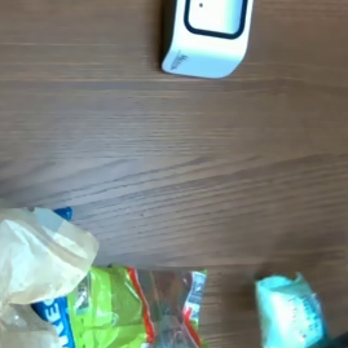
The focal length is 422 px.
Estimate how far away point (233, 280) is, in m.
0.50
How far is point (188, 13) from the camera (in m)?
0.46
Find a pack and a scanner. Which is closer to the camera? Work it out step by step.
Pack: at (291, 334), depth ≈ 38.9 cm
Scanner: at (209, 12), depth ≈ 46.2 cm
Depths: 38.9 < 46.2
Answer: pack
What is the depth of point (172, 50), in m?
0.47
